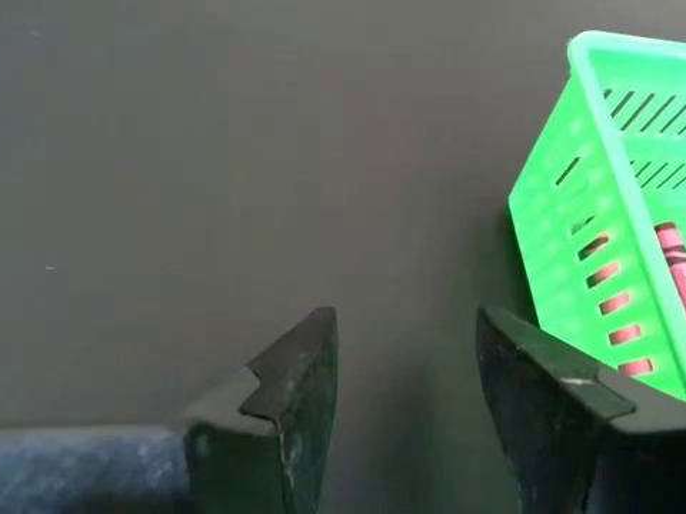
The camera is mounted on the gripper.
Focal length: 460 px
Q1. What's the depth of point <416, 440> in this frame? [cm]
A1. 11.9 centimetres from the camera.

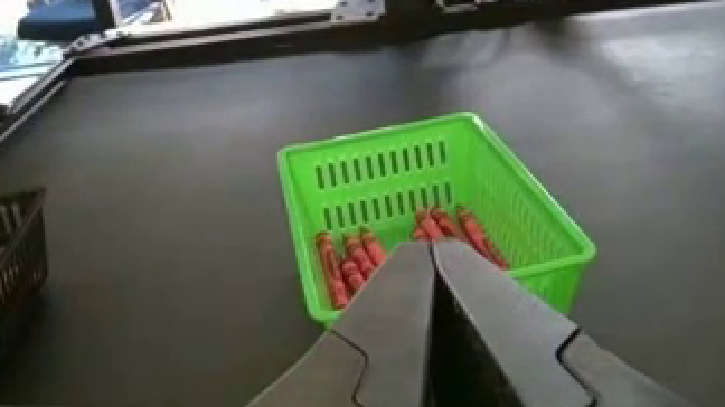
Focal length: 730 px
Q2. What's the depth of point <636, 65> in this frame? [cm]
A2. 58.3 centimetres from the camera.

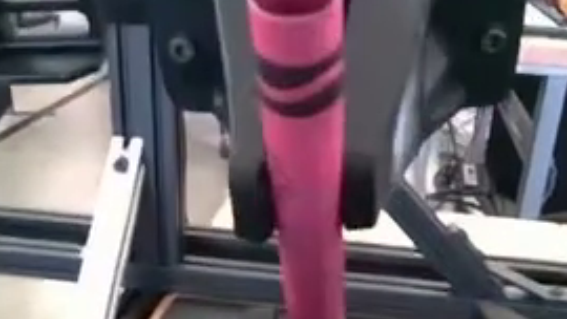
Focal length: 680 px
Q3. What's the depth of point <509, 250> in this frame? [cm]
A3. 48.7 centimetres from the camera.

